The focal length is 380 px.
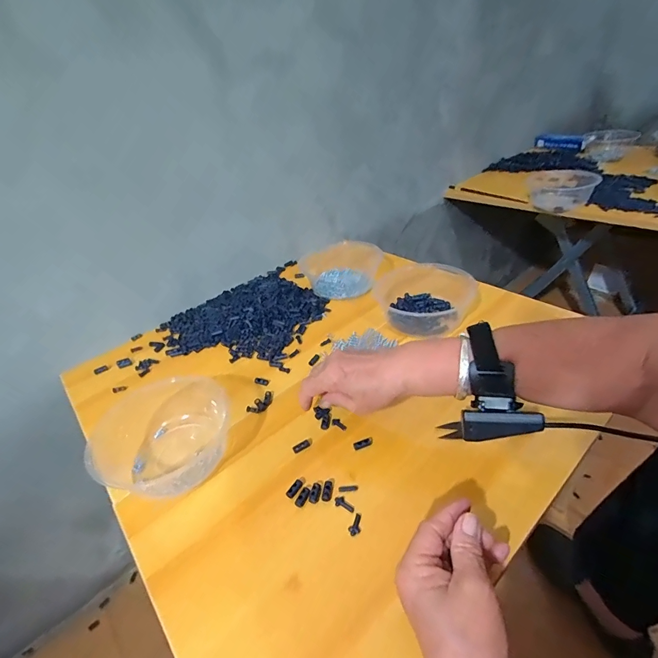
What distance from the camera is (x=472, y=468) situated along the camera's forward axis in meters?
0.37

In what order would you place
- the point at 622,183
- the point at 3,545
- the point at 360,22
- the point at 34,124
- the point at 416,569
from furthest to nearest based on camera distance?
the point at 622,183
the point at 360,22
the point at 3,545
the point at 34,124
the point at 416,569

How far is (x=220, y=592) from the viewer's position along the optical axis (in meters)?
0.30

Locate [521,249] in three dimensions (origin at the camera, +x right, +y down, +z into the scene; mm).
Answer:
(586, -242, 1169)

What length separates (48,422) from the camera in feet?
1.99

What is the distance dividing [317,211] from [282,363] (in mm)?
330

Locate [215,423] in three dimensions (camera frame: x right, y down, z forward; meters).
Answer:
(-0.132, 0.111, 0.449)

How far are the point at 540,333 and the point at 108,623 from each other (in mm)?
912

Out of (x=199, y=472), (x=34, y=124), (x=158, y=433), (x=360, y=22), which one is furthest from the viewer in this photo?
(x=360, y=22)

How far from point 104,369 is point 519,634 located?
0.78 meters

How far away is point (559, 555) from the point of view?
27.58 inches

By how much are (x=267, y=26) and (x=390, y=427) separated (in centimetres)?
58.5

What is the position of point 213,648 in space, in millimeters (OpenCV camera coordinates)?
(-81, 225, 270)

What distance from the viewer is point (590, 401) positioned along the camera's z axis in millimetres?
303

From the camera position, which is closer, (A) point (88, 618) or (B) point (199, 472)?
(B) point (199, 472)

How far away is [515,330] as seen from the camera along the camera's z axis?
1.103ft

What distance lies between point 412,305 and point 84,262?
0.51m

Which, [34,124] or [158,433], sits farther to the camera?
[34,124]

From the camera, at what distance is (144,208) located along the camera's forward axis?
595 mm

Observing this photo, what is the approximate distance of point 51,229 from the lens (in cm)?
55.6

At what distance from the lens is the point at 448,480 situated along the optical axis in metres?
0.36

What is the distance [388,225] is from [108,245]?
534 mm

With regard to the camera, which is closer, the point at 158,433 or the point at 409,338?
the point at 158,433
